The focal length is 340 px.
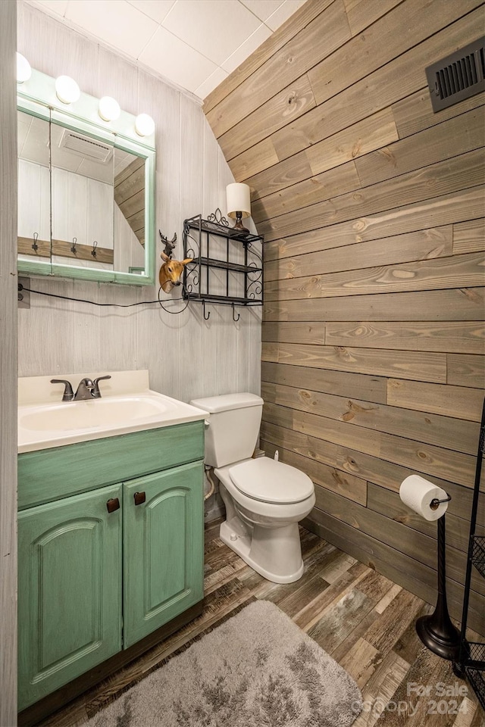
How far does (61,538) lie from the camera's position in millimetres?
1041

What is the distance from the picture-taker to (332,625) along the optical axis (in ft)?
4.61

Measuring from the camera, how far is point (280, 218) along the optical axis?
2078 mm

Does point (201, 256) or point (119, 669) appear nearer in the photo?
point (119, 669)

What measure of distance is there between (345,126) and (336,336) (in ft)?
3.21

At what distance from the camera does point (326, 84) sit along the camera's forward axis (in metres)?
1.49

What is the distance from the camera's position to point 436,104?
128 centimetres

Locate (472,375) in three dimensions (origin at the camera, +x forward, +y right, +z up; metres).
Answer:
(1.36, 0.91, -0.05)

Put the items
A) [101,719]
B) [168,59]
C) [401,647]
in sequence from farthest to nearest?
[168,59] > [401,647] > [101,719]

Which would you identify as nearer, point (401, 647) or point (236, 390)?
point (401, 647)

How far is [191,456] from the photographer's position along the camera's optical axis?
1.33 m

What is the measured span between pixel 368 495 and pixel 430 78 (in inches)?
69.9

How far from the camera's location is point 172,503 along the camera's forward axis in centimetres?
129

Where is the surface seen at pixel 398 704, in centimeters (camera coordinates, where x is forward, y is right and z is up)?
(112, 51, -111)

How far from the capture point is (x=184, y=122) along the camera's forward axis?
188 centimetres

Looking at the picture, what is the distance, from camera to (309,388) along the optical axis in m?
2.03

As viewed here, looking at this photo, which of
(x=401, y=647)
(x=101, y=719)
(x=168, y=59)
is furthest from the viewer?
(x=168, y=59)

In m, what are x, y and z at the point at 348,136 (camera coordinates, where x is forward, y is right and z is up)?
(1.57, 0.49, 1.04)

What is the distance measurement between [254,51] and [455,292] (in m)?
1.45

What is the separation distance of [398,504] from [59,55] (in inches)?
98.7

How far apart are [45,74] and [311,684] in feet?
8.31

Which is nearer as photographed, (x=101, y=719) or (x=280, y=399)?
(x=101, y=719)

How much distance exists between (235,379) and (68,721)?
1610mm
